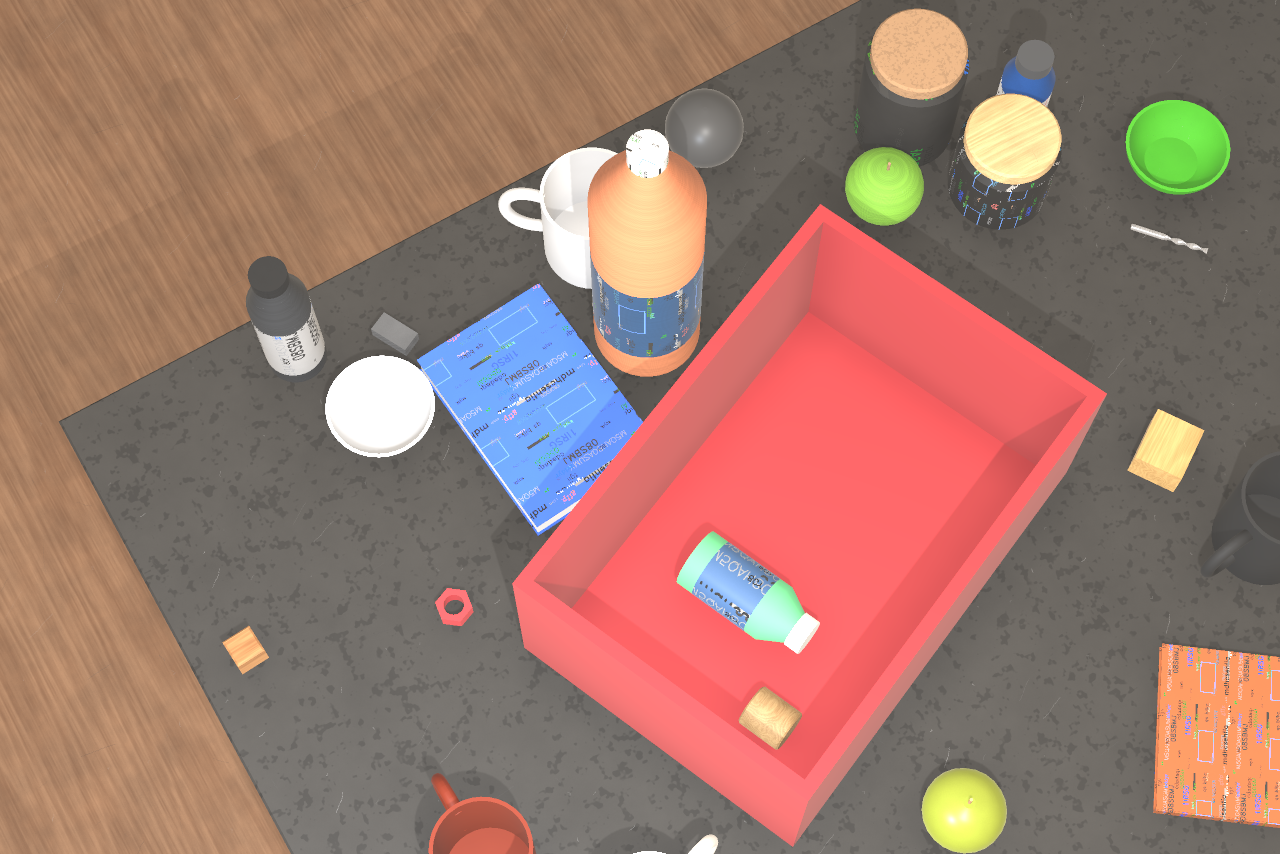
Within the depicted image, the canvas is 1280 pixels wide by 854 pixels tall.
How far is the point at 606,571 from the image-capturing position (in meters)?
1.765

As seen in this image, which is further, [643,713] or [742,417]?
[742,417]

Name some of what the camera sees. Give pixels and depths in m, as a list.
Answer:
- nut (449, 597): 1.750 m
- jar (912, 84): 1.779 m

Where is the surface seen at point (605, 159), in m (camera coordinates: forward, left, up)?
(1.812, 0.028, 0.219)

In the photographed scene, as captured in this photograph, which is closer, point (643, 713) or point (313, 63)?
point (643, 713)

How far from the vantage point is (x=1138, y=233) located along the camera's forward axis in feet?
6.154

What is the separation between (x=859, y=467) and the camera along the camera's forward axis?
5.894 ft

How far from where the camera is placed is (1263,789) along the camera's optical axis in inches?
66.65

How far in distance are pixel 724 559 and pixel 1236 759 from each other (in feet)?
1.381

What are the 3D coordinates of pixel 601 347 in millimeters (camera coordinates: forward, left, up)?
(1825, 32, 65)

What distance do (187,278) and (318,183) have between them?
0.657 feet

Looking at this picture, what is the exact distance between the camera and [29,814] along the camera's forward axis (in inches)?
96.96

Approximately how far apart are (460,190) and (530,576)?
1230mm

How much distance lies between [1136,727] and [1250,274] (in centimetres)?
40.8

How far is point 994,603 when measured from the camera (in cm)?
175.8

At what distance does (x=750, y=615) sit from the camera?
170.7 cm

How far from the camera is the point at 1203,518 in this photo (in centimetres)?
178.3

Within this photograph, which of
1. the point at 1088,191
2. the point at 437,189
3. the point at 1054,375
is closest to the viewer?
the point at 1054,375
